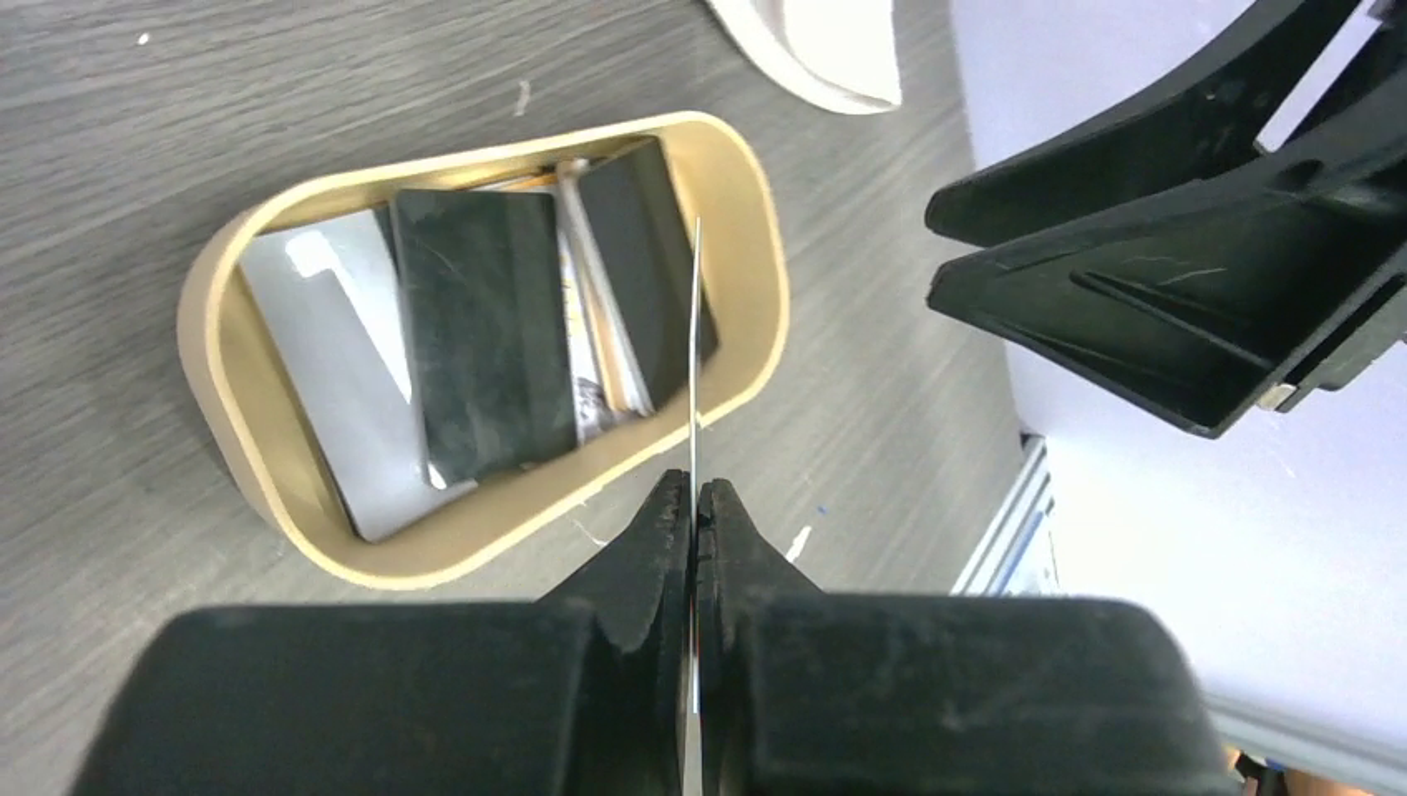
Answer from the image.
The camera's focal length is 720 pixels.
physical length of the black card @ <477, 236> = 83 millimeters.
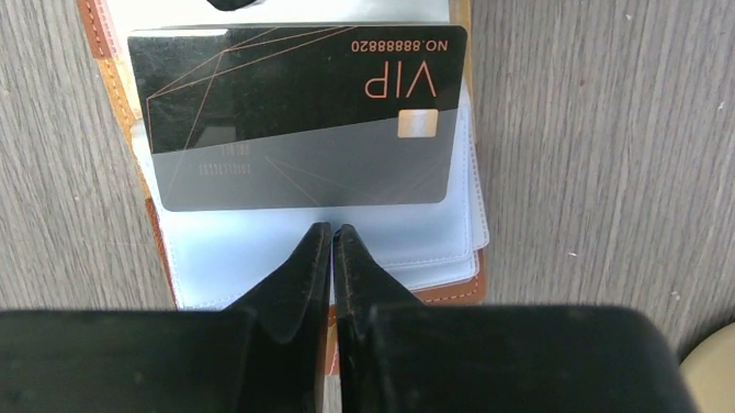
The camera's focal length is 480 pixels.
physical length of the black credit card = 85 millimeters.
